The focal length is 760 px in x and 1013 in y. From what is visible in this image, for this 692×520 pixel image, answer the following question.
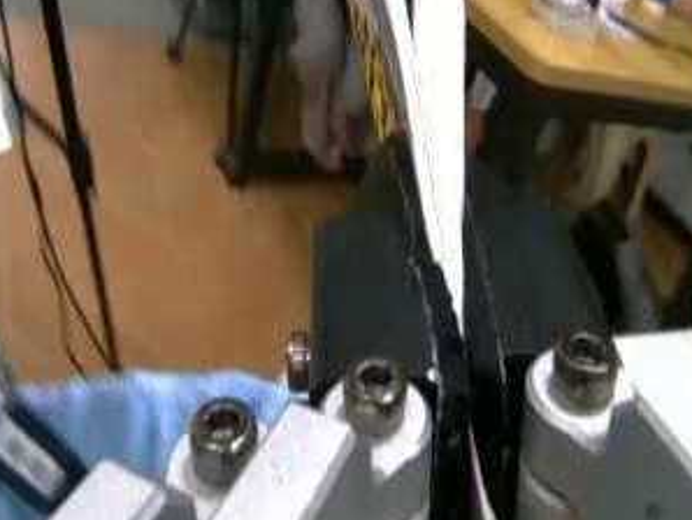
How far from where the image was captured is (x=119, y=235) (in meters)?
1.832

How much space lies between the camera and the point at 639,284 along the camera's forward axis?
2.005 metres

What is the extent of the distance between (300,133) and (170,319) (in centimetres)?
73.0

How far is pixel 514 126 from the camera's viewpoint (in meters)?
1.212

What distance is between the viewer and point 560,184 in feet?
7.992

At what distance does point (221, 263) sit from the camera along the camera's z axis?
6.201ft

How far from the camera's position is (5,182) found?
5.944 ft

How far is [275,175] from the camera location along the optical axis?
216.2cm

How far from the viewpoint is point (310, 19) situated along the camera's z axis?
1917mm

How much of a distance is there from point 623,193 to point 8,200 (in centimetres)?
179.6

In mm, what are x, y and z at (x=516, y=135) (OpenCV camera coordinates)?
(277, -151, 1210)

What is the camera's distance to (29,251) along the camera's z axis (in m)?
1.678

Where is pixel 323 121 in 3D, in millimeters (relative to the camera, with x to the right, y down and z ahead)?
(-58, -288, 2072)

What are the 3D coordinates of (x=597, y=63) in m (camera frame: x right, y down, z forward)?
(0.425, -0.247, 1.250)

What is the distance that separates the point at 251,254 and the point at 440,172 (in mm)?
1855
